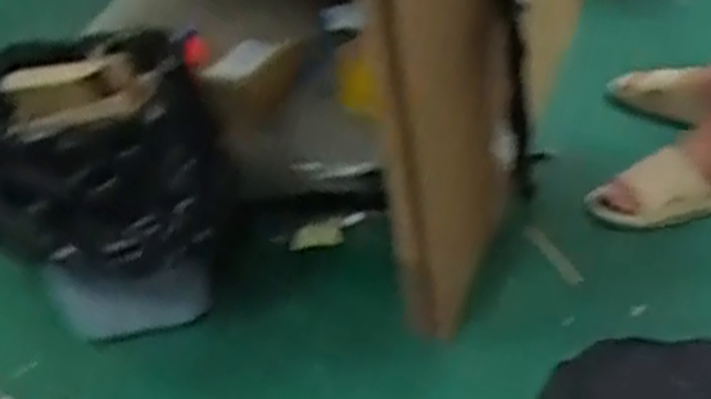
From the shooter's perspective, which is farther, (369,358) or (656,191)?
(656,191)

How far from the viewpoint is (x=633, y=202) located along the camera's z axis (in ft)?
4.929

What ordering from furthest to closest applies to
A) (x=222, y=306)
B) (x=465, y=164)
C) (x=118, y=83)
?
(x=465, y=164)
(x=222, y=306)
(x=118, y=83)

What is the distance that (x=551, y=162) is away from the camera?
1.731m

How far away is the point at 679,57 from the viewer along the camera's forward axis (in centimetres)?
227.7

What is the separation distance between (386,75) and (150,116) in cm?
38.6

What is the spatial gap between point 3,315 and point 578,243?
3.023ft

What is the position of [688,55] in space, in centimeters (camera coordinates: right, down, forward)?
(79.4, -34.2, 229.9)

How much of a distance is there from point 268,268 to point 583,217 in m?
0.513

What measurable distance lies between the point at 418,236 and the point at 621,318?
1.207 ft

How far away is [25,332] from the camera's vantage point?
57.08 inches

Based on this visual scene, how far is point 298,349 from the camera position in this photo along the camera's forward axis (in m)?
1.430

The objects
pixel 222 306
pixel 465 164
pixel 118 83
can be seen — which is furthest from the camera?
pixel 465 164

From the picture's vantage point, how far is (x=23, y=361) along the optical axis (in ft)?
4.777

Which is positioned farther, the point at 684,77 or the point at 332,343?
the point at 684,77

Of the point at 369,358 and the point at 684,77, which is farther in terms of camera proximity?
the point at 684,77

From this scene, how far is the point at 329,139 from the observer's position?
168.6cm

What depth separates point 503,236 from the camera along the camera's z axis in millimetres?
1421

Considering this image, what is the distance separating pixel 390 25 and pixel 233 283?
43.2 centimetres

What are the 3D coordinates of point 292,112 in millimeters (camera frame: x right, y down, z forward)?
(-110, -153, 1667)

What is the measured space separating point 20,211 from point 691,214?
994mm

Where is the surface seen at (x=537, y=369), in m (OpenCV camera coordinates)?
(0.250, 0.234, 1.311)

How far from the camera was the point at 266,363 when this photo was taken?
57.06 inches
